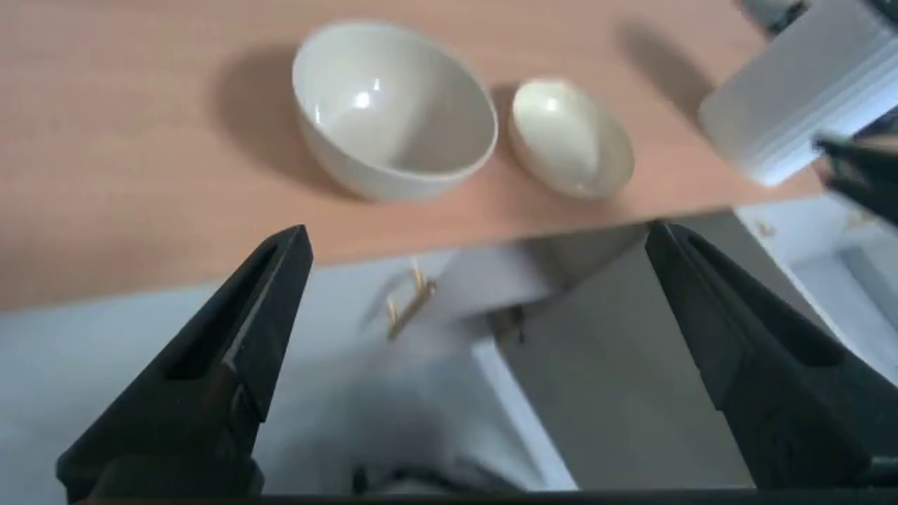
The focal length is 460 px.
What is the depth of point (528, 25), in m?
0.569
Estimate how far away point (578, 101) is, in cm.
48.1
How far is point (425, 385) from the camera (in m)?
1.089
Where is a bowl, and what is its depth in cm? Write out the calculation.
Position in the image: (571, 147)
Opposite edges: (512, 102), (628, 180)
Apparent size = √((628 − 512)² + (180 − 102)²) = 140 px
True size ≈ 13.7 cm
Depth = focal length × true size ÷ apparent size = 460 × 13.7 ÷ 140 = 45.0 cm
